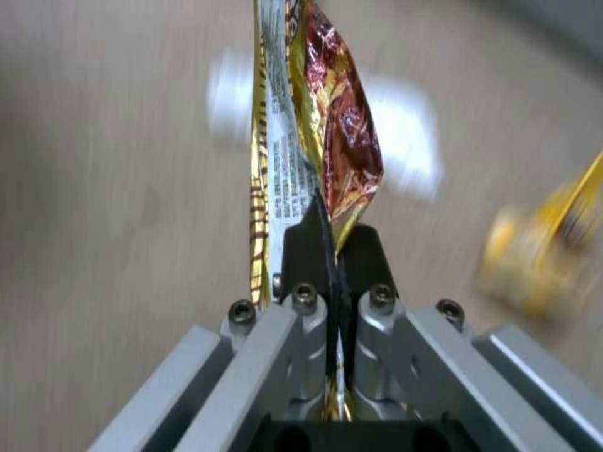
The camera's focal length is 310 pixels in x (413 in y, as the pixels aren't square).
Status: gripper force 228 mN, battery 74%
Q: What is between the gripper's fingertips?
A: A shiny, crumpled wrapper is between the gripper's fingertips.
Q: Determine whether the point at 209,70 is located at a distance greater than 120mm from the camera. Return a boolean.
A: true
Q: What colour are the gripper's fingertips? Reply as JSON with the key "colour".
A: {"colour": "black"}
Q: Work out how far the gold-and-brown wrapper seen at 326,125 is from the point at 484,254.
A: about 159mm
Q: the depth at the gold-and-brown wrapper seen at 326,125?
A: about 125mm
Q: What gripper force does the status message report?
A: 228 mN
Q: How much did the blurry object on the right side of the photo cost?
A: I can't tell what it cost from a photo.
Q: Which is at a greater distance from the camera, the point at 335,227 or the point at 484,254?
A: the point at 484,254
